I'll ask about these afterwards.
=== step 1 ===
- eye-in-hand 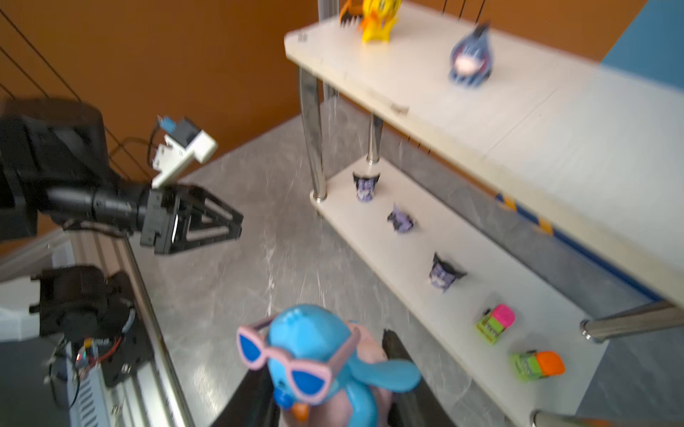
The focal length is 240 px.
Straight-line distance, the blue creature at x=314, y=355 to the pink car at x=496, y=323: 15 inches.
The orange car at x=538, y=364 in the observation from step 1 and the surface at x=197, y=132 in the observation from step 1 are 20 inches apart.
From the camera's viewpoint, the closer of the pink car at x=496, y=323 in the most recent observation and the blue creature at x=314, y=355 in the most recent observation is the blue creature.
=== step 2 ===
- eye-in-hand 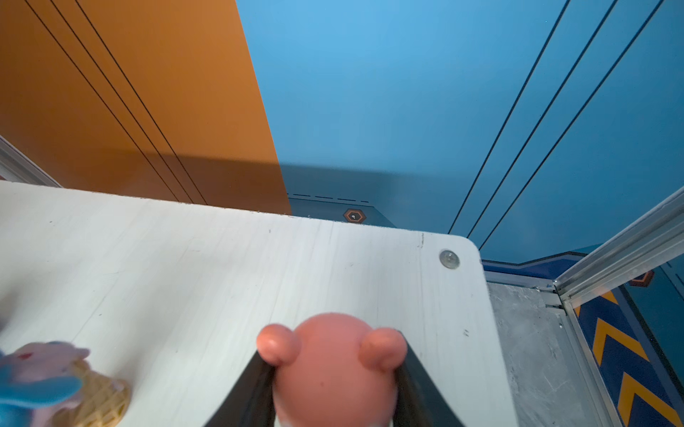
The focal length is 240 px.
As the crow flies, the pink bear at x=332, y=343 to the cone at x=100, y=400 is 5 inches.
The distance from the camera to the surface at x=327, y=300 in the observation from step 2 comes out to 6 inches.
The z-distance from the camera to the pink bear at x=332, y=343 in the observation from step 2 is 3 inches.
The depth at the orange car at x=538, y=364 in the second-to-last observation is 12 inches.
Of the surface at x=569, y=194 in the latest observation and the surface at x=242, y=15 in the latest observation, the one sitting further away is the surface at x=569, y=194 in the latest observation.
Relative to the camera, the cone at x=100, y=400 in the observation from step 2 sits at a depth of 4 inches.
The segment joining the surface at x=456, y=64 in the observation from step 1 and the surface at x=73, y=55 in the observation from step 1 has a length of 25 inches.
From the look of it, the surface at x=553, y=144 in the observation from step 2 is 12 inches from the camera.
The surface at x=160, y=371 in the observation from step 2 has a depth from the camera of 5 inches.
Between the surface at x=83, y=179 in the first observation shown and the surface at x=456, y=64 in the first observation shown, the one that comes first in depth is the surface at x=456, y=64 in the first observation shown.
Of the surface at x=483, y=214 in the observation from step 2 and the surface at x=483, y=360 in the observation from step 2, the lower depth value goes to the surface at x=483, y=360 in the observation from step 2.
